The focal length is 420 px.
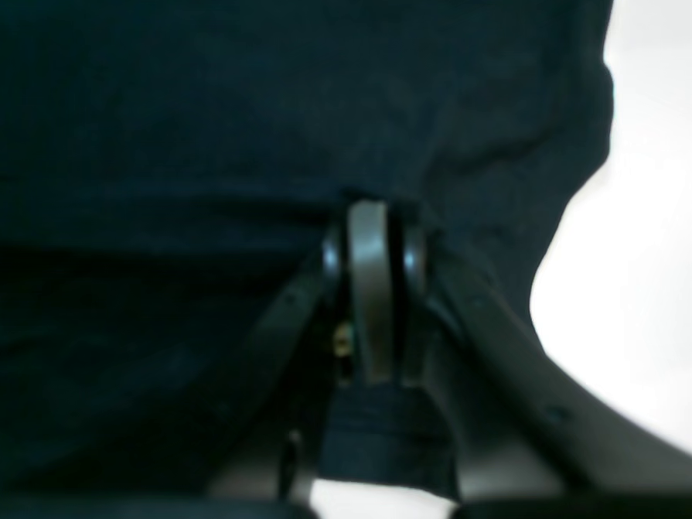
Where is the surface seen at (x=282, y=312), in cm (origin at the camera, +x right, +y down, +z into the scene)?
(-1.2, 1.0, 8.2)

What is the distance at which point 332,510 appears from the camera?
169mm

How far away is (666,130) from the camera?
0.188 metres

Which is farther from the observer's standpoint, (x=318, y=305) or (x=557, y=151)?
(x=557, y=151)

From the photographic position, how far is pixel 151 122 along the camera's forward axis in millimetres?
157

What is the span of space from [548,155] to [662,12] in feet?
0.328

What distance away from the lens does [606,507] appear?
0.035 metres

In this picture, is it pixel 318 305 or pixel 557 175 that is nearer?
pixel 318 305

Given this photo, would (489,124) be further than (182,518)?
Yes

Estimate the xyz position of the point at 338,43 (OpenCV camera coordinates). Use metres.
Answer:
(-0.002, -0.082, 0.163)

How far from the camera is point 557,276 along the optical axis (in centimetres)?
18.3

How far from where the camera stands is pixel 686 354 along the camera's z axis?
0.637ft

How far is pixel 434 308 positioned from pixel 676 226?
18.2 cm

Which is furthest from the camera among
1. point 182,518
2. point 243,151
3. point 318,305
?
point 243,151

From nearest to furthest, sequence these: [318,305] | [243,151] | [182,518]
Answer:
[182,518] < [318,305] < [243,151]

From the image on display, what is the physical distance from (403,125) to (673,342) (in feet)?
0.558

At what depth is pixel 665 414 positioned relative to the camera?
194mm

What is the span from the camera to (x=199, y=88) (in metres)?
0.157

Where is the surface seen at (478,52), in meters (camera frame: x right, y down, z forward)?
(0.053, -0.082, 0.165)

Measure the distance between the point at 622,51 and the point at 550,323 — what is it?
130 mm

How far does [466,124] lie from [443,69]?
0.076 ft

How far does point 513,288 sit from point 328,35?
12.3 centimetres

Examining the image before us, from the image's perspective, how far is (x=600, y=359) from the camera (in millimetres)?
188
